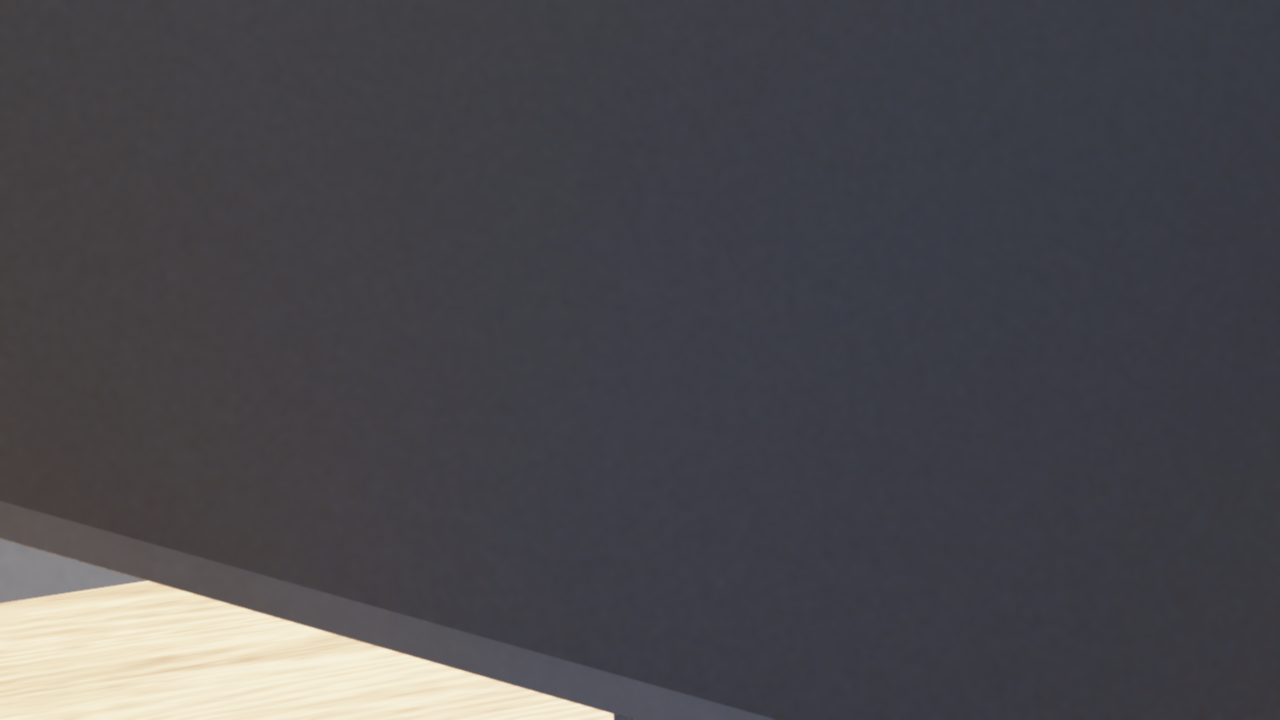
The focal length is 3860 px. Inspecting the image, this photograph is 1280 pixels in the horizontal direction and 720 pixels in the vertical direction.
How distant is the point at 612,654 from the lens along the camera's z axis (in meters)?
0.854

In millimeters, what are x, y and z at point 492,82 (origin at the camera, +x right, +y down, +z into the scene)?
(-30, -57, 797)

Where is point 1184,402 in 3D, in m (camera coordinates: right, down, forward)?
(0.107, 0.008, 0.761)

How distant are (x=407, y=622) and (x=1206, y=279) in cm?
22.1

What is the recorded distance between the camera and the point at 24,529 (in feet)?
3.000

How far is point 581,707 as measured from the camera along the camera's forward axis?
108.1 cm

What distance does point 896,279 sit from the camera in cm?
77.7

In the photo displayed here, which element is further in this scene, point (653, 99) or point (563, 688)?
point (563, 688)

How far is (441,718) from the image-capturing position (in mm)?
1075

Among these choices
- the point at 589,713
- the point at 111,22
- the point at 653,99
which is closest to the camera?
the point at 653,99

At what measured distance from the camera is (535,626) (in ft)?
2.820

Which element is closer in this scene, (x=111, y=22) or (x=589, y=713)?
(x=111, y=22)

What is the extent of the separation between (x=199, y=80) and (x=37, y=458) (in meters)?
0.119

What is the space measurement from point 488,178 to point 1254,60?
0.563ft

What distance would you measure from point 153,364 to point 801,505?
0.520 ft

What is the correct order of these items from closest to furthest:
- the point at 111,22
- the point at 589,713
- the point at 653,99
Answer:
the point at 653,99
the point at 111,22
the point at 589,713

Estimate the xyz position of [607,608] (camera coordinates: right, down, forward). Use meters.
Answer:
(-0.007, 0.055, 0.848)

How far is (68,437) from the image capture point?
894 mm

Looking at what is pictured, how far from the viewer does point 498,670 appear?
87.1 cm

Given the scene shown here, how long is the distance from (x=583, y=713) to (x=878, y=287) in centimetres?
32.6

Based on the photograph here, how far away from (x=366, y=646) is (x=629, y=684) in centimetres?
26.0

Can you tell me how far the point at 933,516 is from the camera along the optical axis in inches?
31.48
